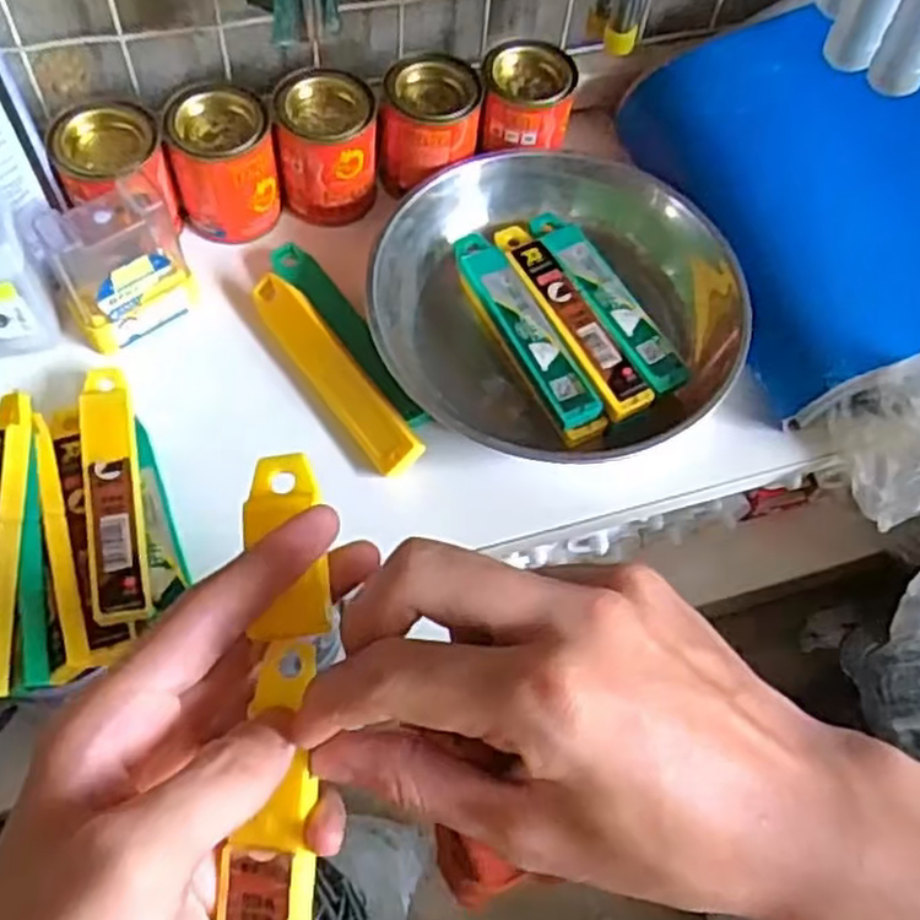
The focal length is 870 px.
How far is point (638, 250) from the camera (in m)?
0.45
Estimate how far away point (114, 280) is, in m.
0.43
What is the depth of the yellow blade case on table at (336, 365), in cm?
45.6
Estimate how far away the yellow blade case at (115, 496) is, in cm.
40.9
